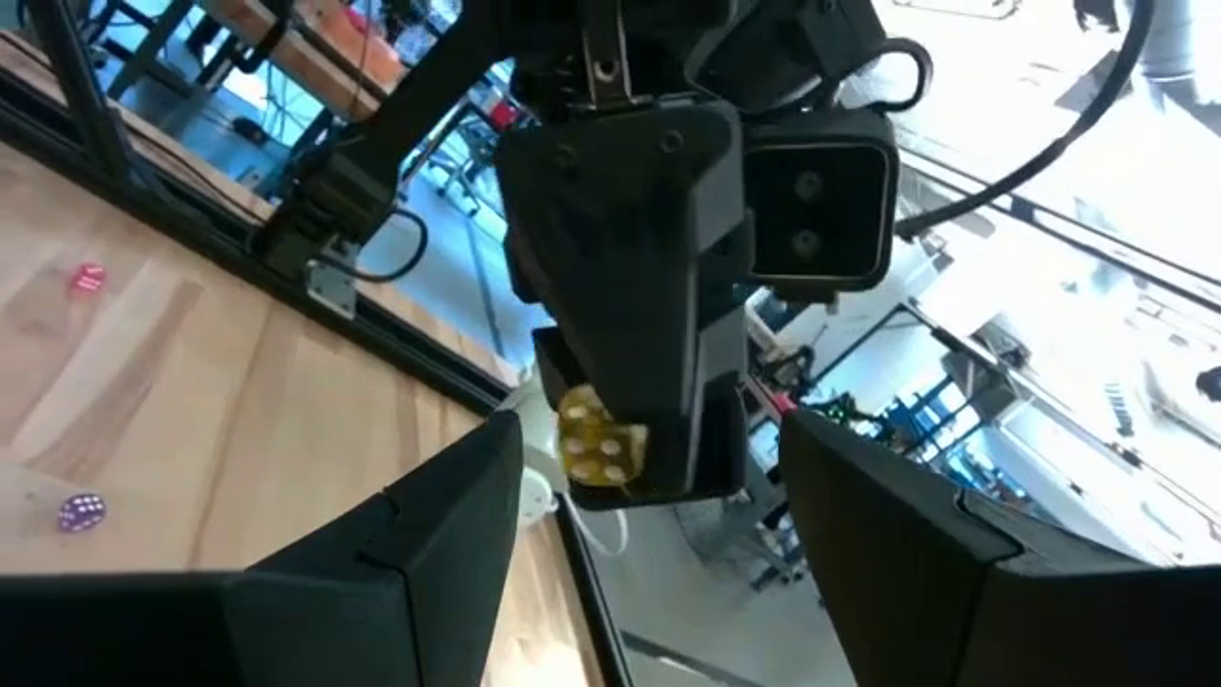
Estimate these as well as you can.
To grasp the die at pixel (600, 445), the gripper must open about 15 mm.
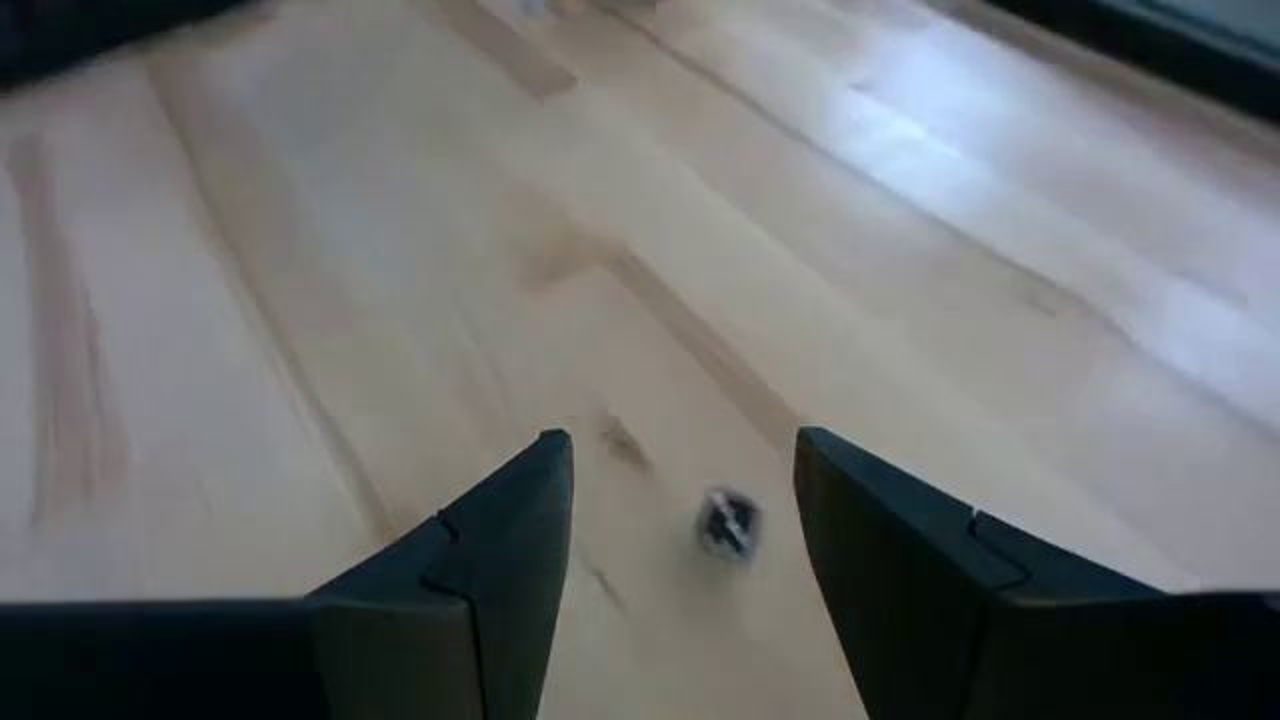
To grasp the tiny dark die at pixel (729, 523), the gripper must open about 17 mm.
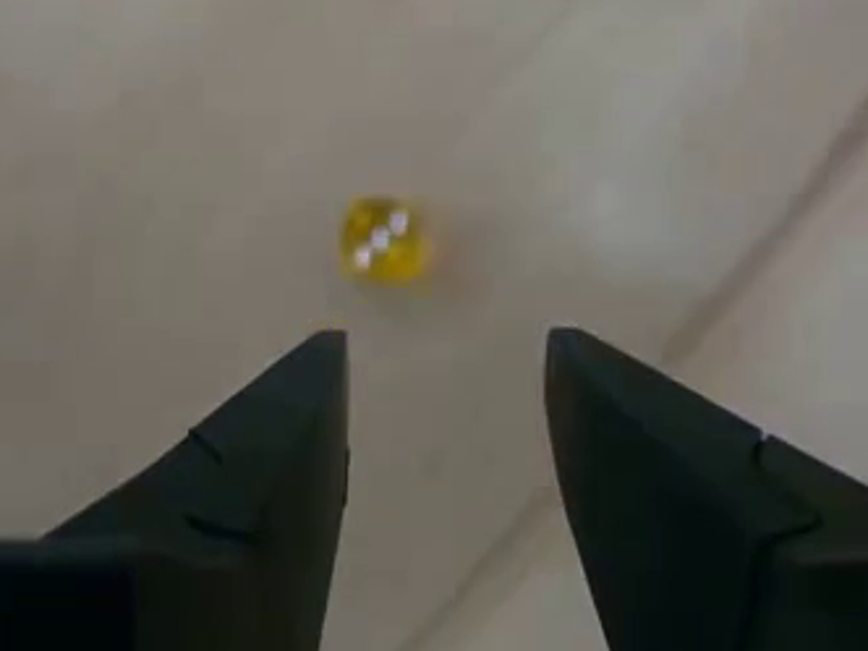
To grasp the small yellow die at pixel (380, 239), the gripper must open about 16 mm.
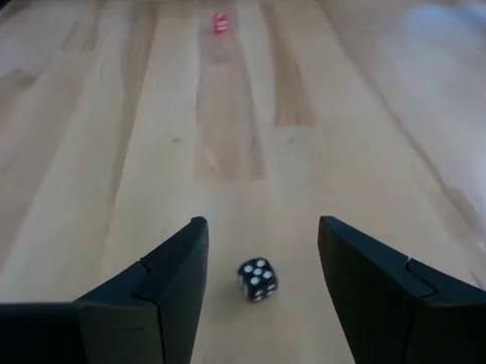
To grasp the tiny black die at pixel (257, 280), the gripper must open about 15 mm.
